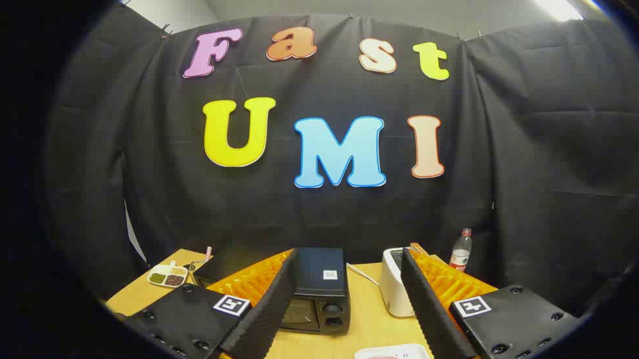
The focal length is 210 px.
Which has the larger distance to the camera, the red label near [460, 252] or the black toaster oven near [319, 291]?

The red label

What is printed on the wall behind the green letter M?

The letter M is blue, not green, and only a plain black curtain is visible behind it.

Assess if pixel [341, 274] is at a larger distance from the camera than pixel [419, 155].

No

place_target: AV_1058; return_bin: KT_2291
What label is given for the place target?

The place target is labelled AV_1058.

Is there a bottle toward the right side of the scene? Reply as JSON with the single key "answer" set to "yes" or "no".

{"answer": "yes"}

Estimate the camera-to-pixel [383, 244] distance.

81.8 centimeters

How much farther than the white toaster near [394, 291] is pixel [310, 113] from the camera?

37.3 centimeters

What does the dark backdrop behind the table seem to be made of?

Black fabric

